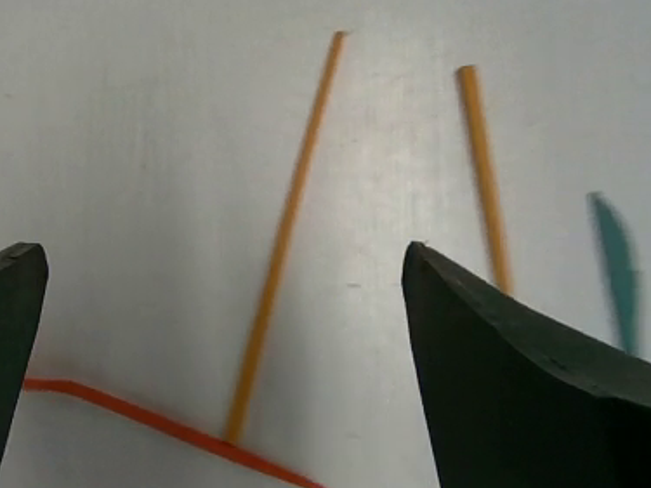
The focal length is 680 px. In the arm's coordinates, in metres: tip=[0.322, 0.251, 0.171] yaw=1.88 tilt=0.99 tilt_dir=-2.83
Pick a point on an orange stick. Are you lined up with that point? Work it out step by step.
Orange stick: at (256, 342)
Spot straight below the gripper: (240, 260)
Offset right in the picture ≈ 0.007 m
Offset up in the picture ≈ -0.036 m
Picture right, in the arm's axes = (cos(yaw), sin(yaw)) = (cos(1.88), sin(1.88)) = (-0.304, 0.953)
Picture up, in the arm's axes = (-sin(yaw), cos(yaw)) = (-0.953, -0.304)
Move = offset right × picture right + offset up × picture up = 0.007 × (-0.304, 0.953) + (-0.036) × (-0.953, -0.304) = (0.032, 0.018) m
Target = tip + move = (0.322, 0.251) + (0.032, 0.018) = (0.354, 0.269) m
Distance to move = √(0.032² + 0.018²) = 0.037 m
Lined up (within 0.02 m)? 0.037 ≥ 0.02, so no
